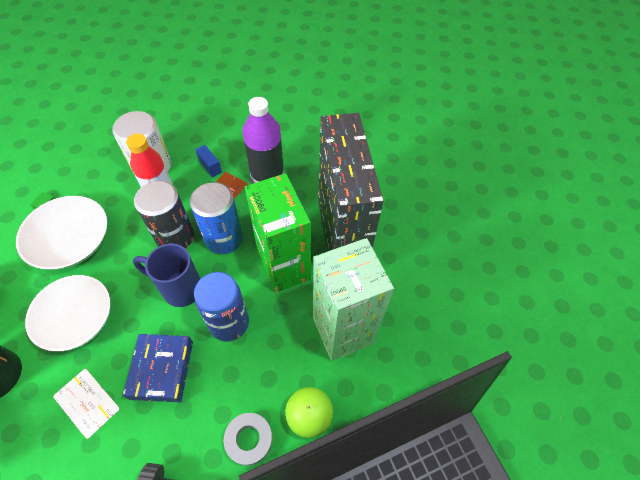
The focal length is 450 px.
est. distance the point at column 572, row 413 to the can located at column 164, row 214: 0.666 m
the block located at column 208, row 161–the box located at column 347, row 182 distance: 0.359 m
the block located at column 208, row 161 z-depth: 0.841 m
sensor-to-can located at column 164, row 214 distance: 0.678 m
